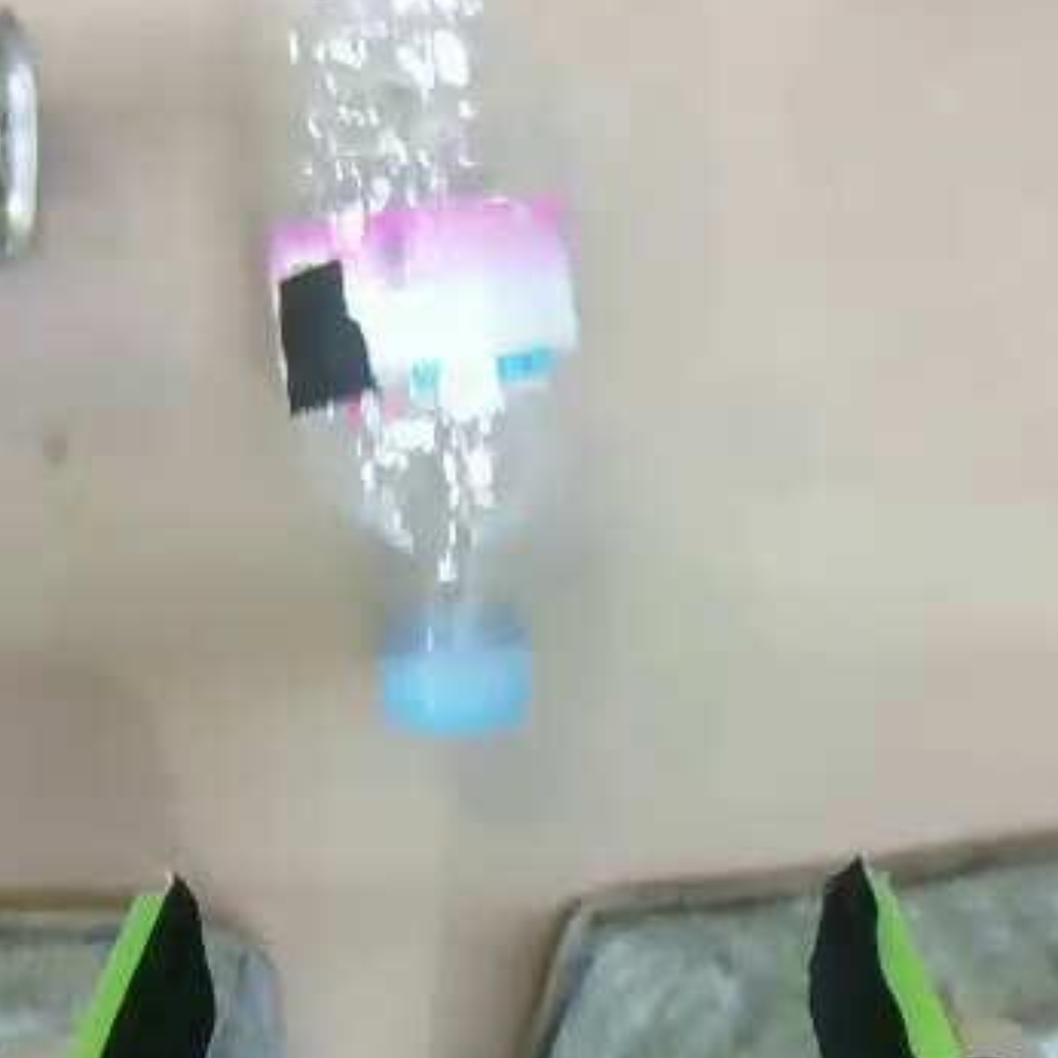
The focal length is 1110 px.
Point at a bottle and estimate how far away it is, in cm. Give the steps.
Pixel: (417, 267)
Edges: (279, 314), (570, 278)
Size in the image = √((570 − 279)² + (314 − 278)²) = 293 px
True size ≈ 5.3 cm
Distance from the camera = focal length × true size / size in the image = 1110 × 5.3 / 293 = 20.1 cm
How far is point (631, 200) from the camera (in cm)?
23.6
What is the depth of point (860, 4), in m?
0.230
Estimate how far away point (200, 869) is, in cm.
26.4
